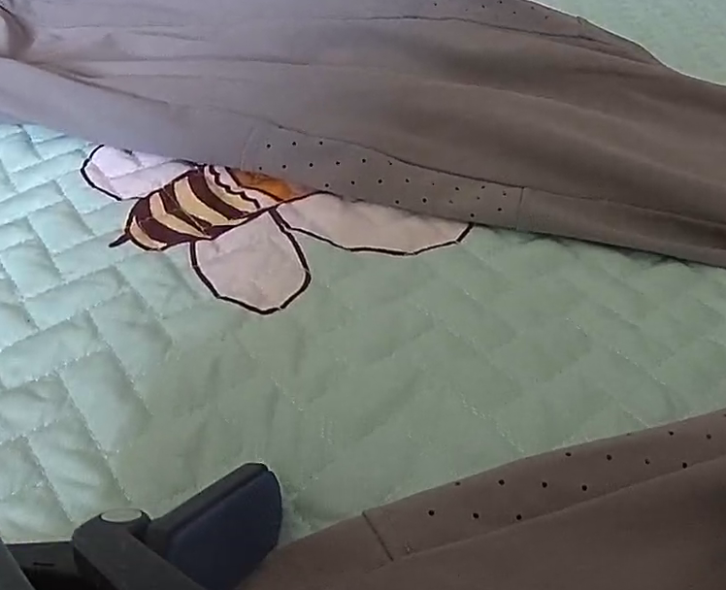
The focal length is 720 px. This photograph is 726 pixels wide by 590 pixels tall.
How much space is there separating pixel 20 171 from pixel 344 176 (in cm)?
12.1

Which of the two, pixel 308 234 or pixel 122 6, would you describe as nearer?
pixel 308 234

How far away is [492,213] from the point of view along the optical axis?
0.230 meters

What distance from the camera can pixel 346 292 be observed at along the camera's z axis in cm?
19.9

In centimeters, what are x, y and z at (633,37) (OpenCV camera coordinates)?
(17.3, -17.3, 43.6)

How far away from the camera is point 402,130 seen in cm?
25.1

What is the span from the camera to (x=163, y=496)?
14.3 centimetres

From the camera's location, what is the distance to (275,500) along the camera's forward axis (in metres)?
0.136

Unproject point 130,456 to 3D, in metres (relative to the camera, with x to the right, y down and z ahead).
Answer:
(-0.052, 0.034, 0.151)

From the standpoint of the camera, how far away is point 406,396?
6.71 inches

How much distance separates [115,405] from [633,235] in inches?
6.52

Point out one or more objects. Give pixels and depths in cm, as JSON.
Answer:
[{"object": "grey trousers", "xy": [510, 102], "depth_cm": 25.7}]

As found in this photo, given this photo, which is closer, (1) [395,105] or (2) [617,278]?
(2) [617,278]

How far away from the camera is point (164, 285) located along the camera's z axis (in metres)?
0.198

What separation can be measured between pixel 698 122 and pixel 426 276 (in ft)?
0.543

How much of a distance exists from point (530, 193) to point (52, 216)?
15.9 centimetres

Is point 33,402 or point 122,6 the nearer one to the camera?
point 33,402

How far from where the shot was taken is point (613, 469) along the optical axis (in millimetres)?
144
